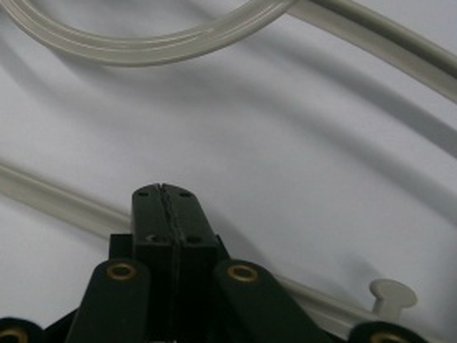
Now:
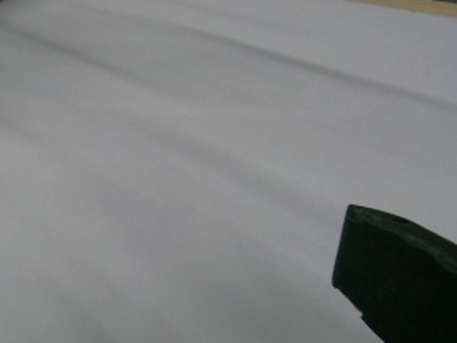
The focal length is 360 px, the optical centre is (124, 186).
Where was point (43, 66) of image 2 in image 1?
out of view
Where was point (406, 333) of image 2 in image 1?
on the gripper
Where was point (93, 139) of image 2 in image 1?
[121, 23]
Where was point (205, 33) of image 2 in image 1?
out of view
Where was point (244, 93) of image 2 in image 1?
out of view
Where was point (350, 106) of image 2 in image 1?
out of view
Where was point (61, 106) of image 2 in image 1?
out of view
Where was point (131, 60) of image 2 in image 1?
out of view
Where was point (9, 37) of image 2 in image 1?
out of view
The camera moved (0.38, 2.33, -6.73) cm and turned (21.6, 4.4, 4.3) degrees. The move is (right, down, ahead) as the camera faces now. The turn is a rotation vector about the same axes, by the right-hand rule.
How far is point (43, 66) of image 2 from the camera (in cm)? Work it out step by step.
Match in image 1: out of view, so can't triangulate
Depth by eye: about 31.6 cm
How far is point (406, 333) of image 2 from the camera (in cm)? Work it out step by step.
Match in image 1: it moves with the camera, so can't triangulate
Depth by eye: about 6.6 cm
